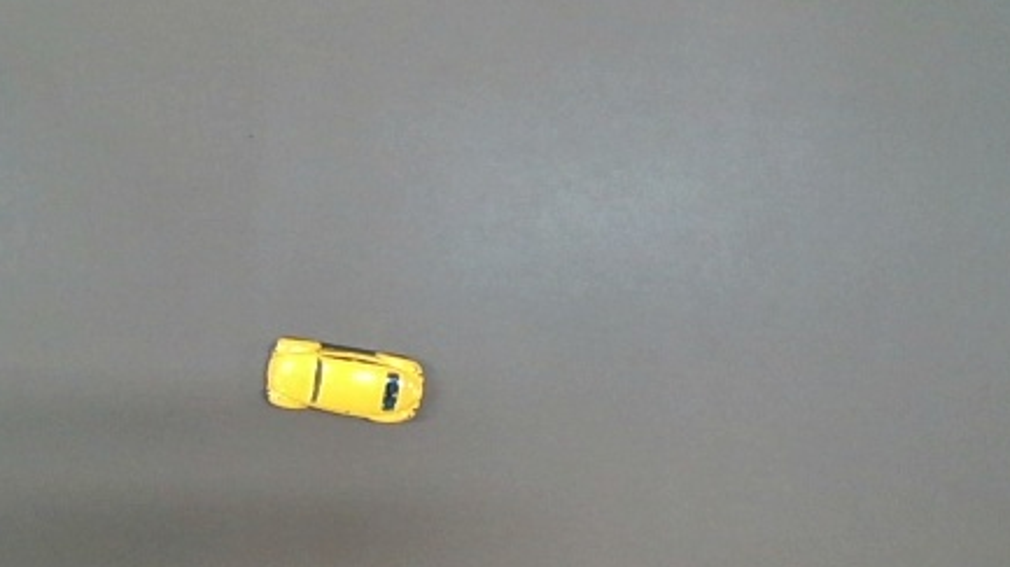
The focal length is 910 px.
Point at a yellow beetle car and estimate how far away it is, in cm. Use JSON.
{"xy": [309, 372], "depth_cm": 59.5}
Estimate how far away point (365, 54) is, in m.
0.619
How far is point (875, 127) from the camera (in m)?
0.633
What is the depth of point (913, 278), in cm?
63.9
